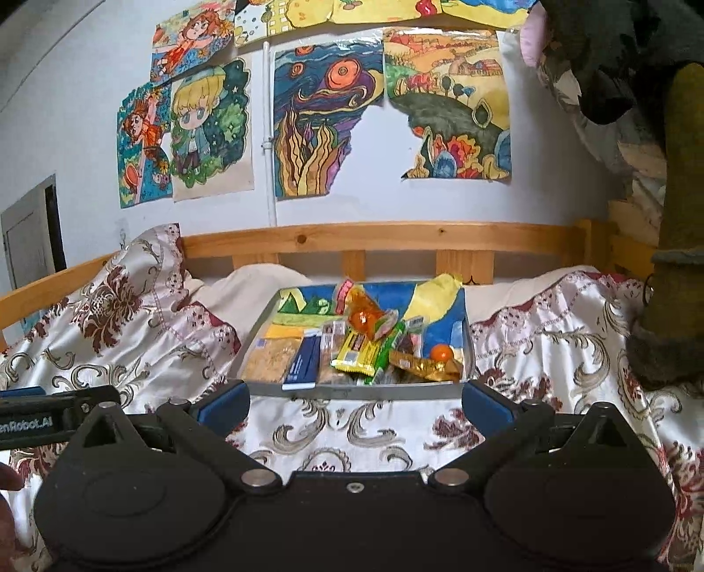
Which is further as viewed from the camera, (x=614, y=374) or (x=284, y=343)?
(x=284, y=343)

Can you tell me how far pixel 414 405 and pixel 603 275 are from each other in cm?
37.6

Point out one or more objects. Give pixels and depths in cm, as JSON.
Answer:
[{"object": "cracker pack", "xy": [274, 360], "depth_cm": 48.8}, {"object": "dark blue bar", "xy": [305, 360], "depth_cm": 46.4}, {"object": "yellow-green wrapper", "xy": [357, 353], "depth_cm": 43.7}, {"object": "wooden rail", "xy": [379, 236], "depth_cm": 62.3}, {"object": "gold wrapper", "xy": [423, 363], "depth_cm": 39.9}, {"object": "small orange fruit", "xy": [441, 352], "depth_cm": 43.2}]

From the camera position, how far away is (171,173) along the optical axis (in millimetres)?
722

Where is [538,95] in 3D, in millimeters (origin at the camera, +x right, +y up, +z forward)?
(385, 442, 514)

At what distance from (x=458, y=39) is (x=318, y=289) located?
62.0 centimetres

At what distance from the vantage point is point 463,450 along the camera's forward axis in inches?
10.64

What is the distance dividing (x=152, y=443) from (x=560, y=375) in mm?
411

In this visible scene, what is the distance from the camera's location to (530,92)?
0.516 m

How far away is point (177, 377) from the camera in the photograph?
1.406 feet

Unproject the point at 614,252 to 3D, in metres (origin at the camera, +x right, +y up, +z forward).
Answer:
(0.499, 0.099, 0.487)

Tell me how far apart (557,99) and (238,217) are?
0.743 metres

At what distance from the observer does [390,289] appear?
59.5cm

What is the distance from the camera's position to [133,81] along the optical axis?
64.7cm

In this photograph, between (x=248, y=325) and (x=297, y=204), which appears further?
(x=297, y=204)

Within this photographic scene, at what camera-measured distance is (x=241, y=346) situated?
510mm

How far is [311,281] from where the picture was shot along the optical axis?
0.646 meters

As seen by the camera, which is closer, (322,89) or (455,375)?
(455,375)
